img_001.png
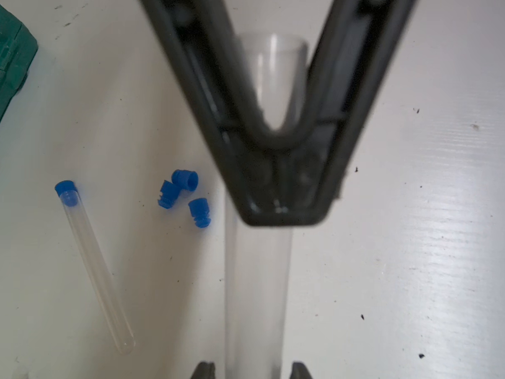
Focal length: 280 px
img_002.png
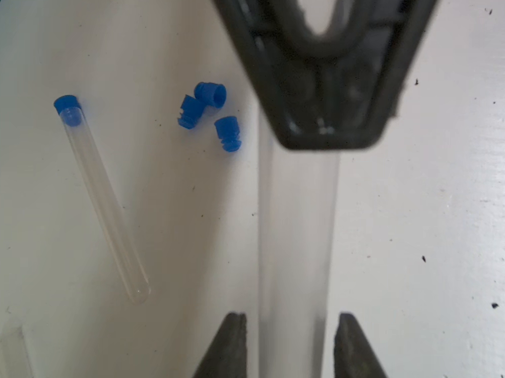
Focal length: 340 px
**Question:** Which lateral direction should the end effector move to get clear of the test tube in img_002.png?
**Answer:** right

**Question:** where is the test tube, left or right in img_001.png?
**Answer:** left

